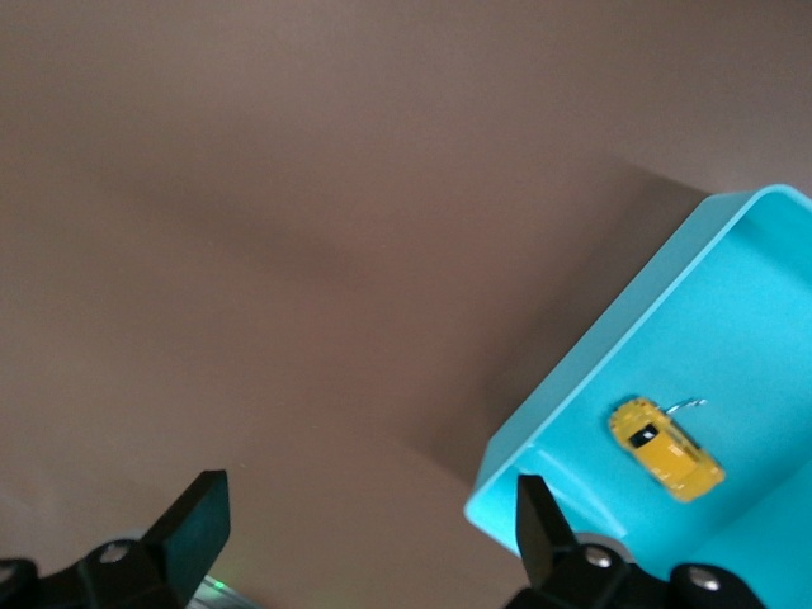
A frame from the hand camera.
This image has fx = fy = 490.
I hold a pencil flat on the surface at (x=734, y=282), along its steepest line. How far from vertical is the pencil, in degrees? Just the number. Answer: 89
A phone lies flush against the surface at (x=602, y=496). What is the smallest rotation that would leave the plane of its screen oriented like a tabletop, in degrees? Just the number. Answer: 0
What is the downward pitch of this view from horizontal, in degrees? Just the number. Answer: 69
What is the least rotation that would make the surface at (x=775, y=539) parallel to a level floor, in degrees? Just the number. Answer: 88
